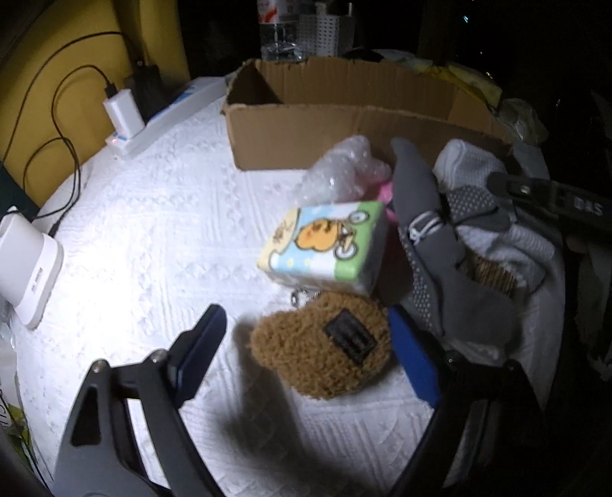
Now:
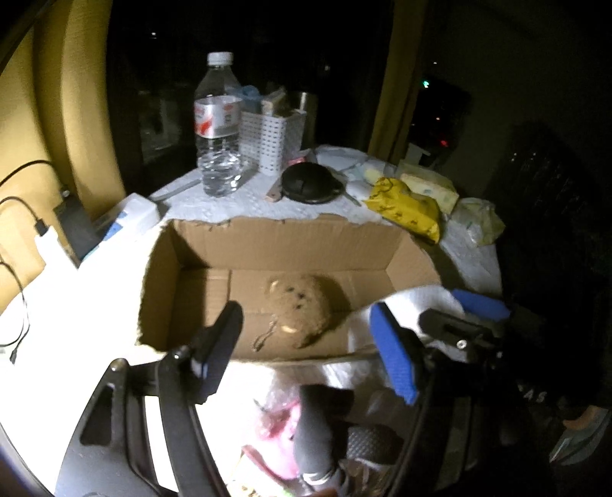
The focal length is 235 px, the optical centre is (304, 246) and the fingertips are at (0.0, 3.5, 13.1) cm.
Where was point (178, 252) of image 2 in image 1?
[256, 89]
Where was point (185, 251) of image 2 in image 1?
[263, 88]
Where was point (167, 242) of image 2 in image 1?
[247, 78]
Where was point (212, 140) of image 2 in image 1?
[276, 25]
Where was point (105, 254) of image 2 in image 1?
[173, 116]
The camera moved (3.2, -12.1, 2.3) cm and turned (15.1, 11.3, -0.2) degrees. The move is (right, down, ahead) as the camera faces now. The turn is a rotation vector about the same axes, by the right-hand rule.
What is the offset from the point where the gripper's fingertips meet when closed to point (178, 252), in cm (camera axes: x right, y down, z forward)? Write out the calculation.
Match in image 1: (256, 89)
Lens distortion: too large to triangulate
Estimated depth ≈ 22.0 cm
Right of the camera ≈ -13.1 cm
Down from the camera ≈ 0.7 cm
From the fingertips = (right, down, depth) − fingertips = (-13.1, 0.7, 22.0) − (0.0, 3.5, 13.1) = (-13.1, -2.8, 8.9) cm
If I closed now, would that point be between the fingertips? no
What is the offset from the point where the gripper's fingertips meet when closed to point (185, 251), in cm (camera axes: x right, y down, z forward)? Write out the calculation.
Match in image 1: (263, 88)
Lens distortion: too large to triangulate
Estimated depth ≈ 22.4 cm
Right of the camera ≈ -12.5 cm
Down from the camera ≈ 0.5 cm
From the fingertips = (right, down, depth) − fingertips = (-12.5, 0.5, 22.4) − (0.0, 3.5, 13.1) = (-12.5, -3.0, 9.3) cm
If I closed now, would that point be between the fingertips? no
